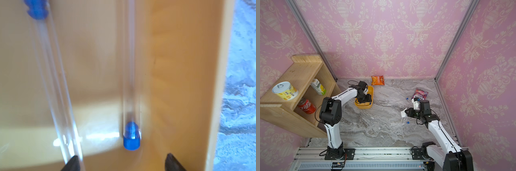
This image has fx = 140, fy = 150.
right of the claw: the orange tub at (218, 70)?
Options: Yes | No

Yes

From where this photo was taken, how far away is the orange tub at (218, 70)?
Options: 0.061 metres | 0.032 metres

0.061 metres

